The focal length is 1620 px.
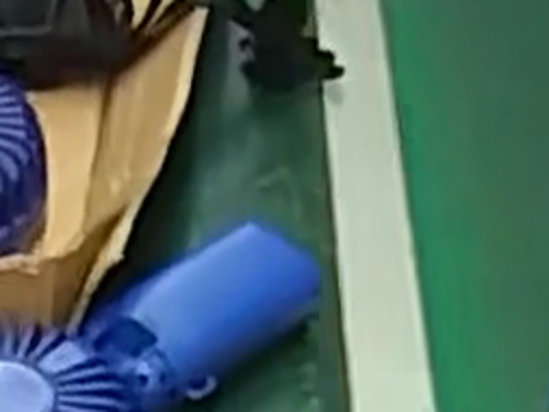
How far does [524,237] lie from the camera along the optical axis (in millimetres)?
1060

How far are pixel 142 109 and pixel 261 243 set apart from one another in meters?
0.115

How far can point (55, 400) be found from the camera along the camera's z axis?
49.3 centimetres

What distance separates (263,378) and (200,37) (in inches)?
6.77

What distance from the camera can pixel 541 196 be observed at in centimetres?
104.2

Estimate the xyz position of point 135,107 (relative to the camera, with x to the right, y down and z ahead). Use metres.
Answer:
(-0.057, -0.041, 0.668)

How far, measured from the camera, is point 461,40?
98.8 centimetres

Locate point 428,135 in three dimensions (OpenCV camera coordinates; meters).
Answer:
(0.098, -0.044, 1.039)

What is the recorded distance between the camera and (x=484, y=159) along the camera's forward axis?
3.408 ft

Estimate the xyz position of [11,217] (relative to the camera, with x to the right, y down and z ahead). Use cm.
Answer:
(-9.3, 0.4, 57.3)

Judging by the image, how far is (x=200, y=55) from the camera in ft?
2.238

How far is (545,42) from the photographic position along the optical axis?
3.209 ft

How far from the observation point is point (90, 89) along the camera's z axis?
663mm

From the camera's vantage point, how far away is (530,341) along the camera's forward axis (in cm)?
106.7
